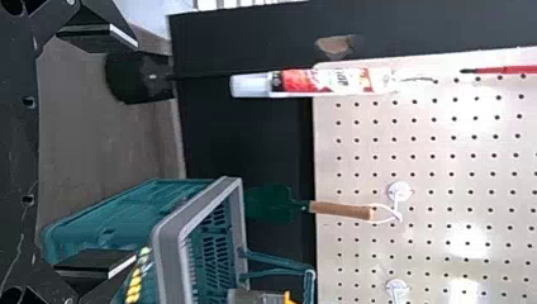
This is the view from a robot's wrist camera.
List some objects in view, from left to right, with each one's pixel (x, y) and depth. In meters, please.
1. teal plastic crate: [126, 221]; 0.279 m
2. green hand trowel: [275, 203]; 0.435 m
3. red and white tube: [341, 81]; 0.348 m
4. white hook: [397, 289]; 0.467 m
5. white pegboard: [466, 145]; 0.420 m
6. red screwdriver: [505, 70]; 0.322 m

